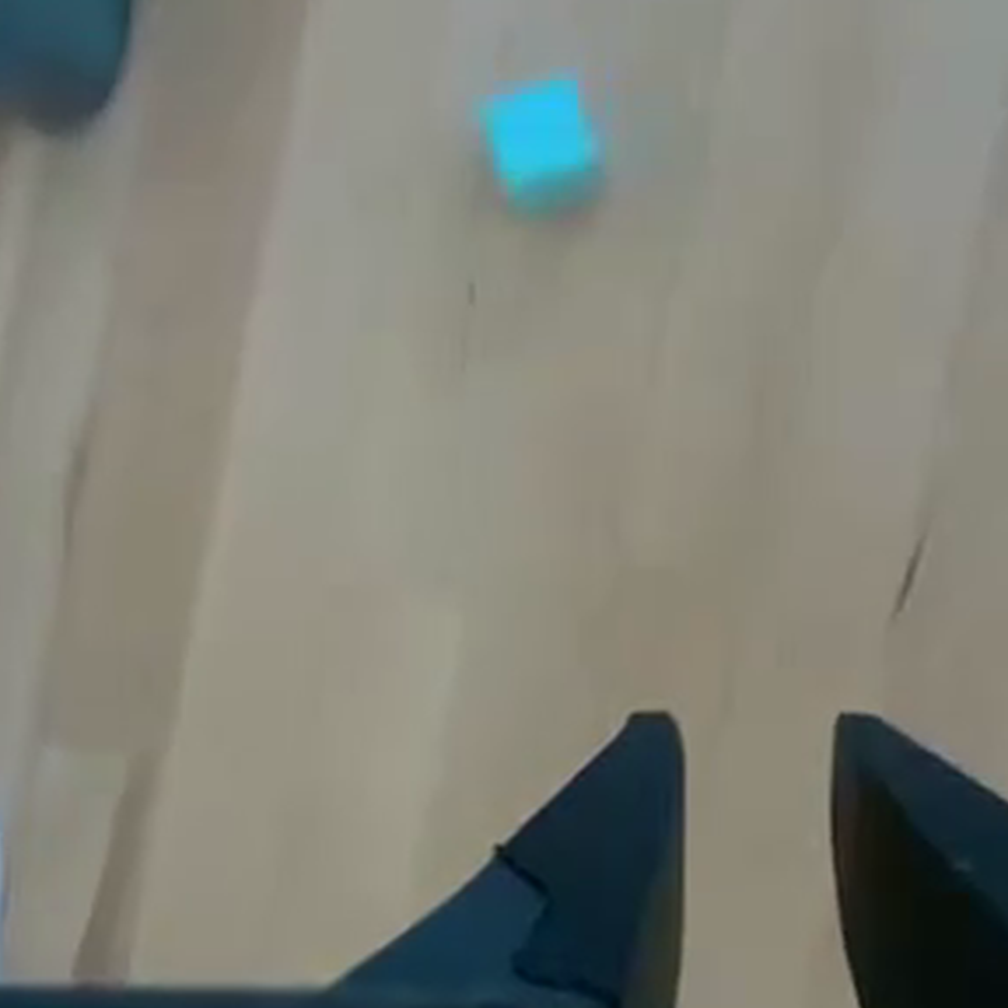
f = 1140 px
Q: Not the length, the width: how wide is the small teal block @ [544, 145]? Answer in a sentence.
A: Edge to edge, the small teal block @ [544, 145] spans 3.2 cm.
